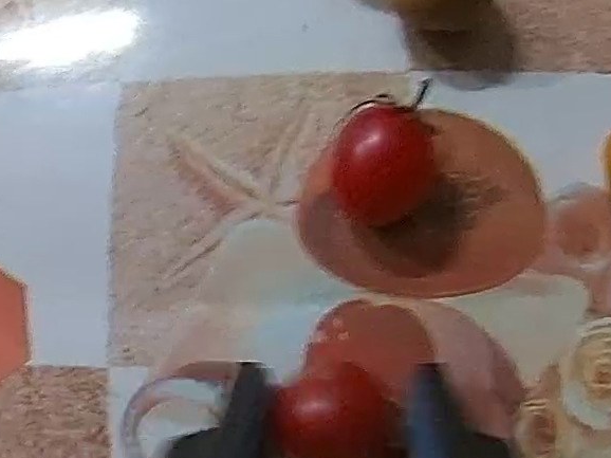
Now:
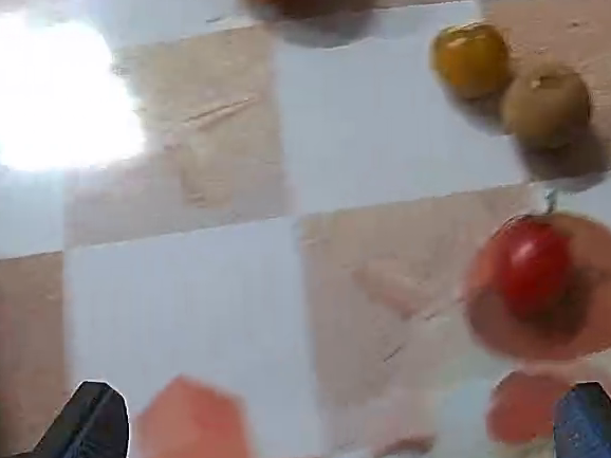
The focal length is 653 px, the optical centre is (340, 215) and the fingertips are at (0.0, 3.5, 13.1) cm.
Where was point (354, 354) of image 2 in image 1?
[157, 250]
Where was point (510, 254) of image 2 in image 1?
[353, 145]
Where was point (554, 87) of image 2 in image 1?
out of view
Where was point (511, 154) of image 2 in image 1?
[394, 37]
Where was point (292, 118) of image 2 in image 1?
out of view
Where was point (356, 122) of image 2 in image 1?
out of view
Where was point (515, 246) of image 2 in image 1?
[360, 136]
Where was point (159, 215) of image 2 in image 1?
out of view
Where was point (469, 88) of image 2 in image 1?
out of view
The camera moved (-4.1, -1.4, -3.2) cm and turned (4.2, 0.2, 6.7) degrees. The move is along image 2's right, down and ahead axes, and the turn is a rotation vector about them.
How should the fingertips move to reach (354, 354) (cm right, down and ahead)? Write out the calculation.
Match in image 1: (157, 250)
Lens distortion: small
Without the rotation = (157, 250) rotated by (-4.2, -0.2, -6.7) degrees = (161, 320)
Parallax in x = 161 − 354 = -193 px
Pixels from centre = 161 − 340 = -179 px
Depth = (focal length × move right − pixels from centre × move ahead) ÷ parallax = (653 × (-4.1) − (-179) × (-3.2)) ÷ (-193) = (-2677.3 − 572.8) ÷ (-193) = -3250.1 ÷ (-193) = 16.8 cm
Right of the camera = (x − centre x) × depth ÷ focal length = (354 − 340) × 16.8 ÷ 653 = 0.4 cm
Down from the camera = (y − centre y) × depth ÷ focal length = (354 − 215) × 16.8 ÷ 653 = 3.6 cm
From the fingertips = (right, down, depth) − fingertips = (0.4, 3.6, 16.8) − (0.0, 3.5, 13.1) = (0.4, 0.1, 3.7) cm
Is that point where the fingertips would close? no
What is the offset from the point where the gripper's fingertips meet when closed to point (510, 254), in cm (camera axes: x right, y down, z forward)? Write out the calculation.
Match in image 1: (353, 145)
Lens distortion: small
Without the rotation = (353, 145) rotated by (-4.2, -0.2, -6.7) degrees = (345, 192)
Parallax in x = 345 − 510 = -165 px
Pixels from centre = 345 − 340 = 5 px
Depth = (focal length × move right − pixels from centre × move ahead) ÷ parallax = (653 × (-4.1) − 5 × (-3.2)) ÷ (-165) = (-2677.3 − (-16)) ÷ (-165) = -2661.3 ÷ (-165) = 16.1 cm
Right of the camera = (x − centre x) × depth ÷ focal length = (510 − 340) × 16.1 ÷ 653 = 4.2 cm
Down from the camera = (y − centre y) × depth ÷ focal length = (254 − 215) × 16.1 ÷ 653 = 1.0 cm
From the fingertips = (right, down, depth) − fingertips = (4.2, 1.0, 16.1) − (0.0, 3.5, 13.1) = (4.2, -2.5, 3.0) cm
Is that point where the fingertips would close? no
